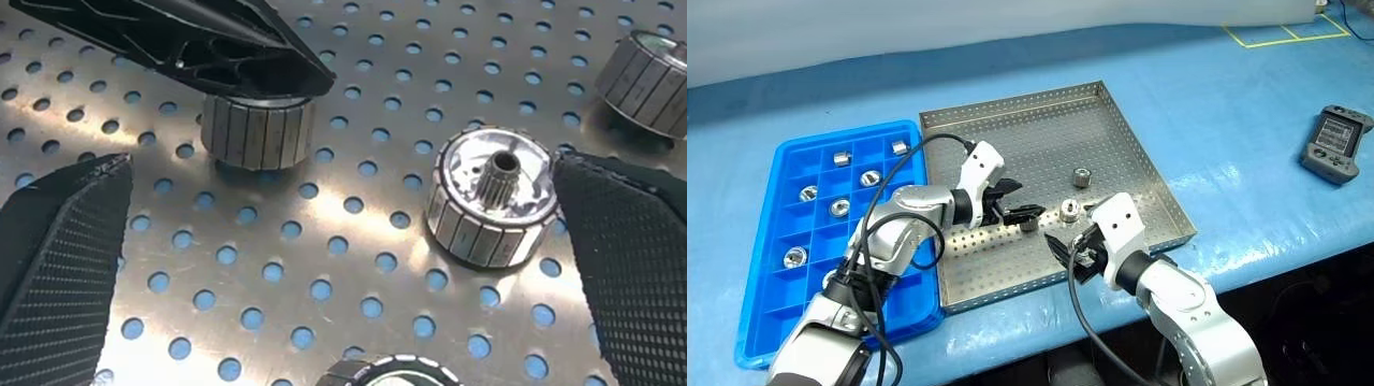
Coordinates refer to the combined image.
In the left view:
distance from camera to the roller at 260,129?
19.3 cm.
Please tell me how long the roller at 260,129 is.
3.5 cm.
